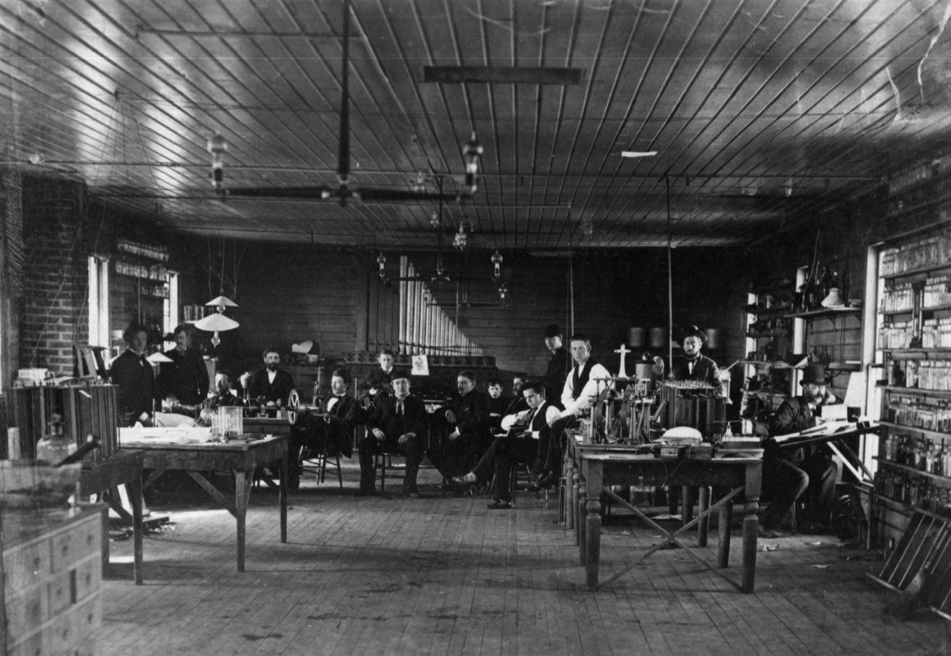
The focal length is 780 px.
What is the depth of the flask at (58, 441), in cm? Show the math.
Edge pixels: (61, 415), (38, 460)
Physical span ≈ 24.3 cm
Span in pixels = sqrt((61 - 38)^2 + (460 - 415)^2) = 51 px
Depth = focal length * physical span / span in pixels = 780 * 24.3 / 51 = 371.6 cm
